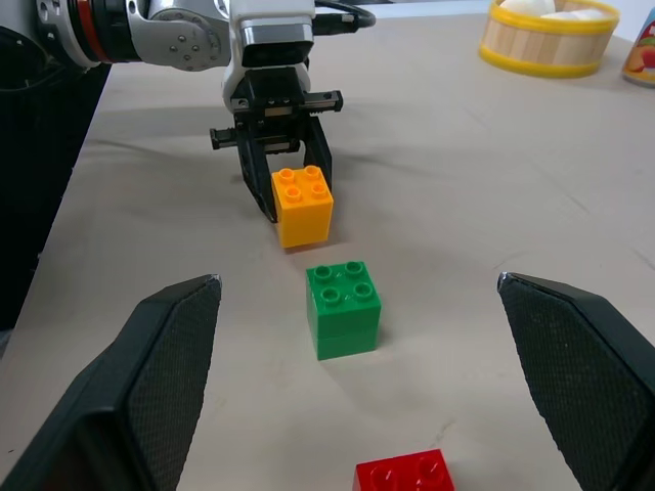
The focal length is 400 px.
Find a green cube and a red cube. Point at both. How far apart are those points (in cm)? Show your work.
Green cube: pixel (343, 308), depth: about 19.2 cm
Red cube: pixel (404, 474), depth: about 14.0 cm
Gap across the image: about 5.3 cm
Depth gap = 19.2 - 14.0 = 5.2 cm
Straight-line distance = sqrt(gap across the image^2 + depth gap^2) = sqrt(5.3^2 + 5.2^2) = 7.4 cm
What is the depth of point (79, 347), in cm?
21.3
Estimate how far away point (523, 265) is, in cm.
26.7
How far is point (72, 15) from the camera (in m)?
0.273
